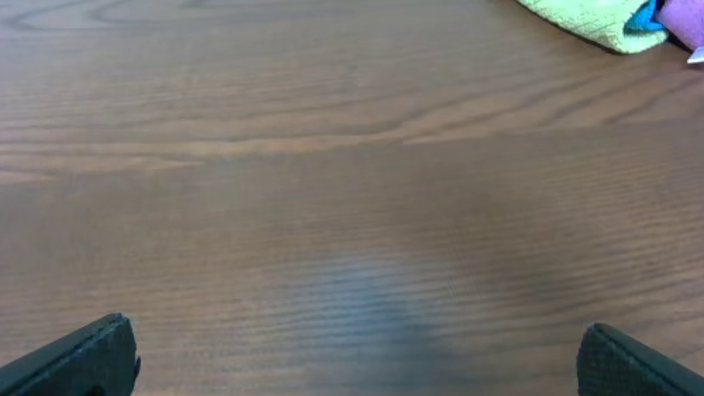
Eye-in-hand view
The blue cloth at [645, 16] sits 35.4 centimetres from the camera.
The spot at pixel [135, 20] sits 45.0 centimetres from the camera.
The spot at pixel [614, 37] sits 34.5 centimetres from the camera.
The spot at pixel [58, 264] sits 26.6 centimetres from the camera.
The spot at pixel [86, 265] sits 26.5 centimetres from the camera.
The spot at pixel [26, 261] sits 26.9 centimetres from the camera.
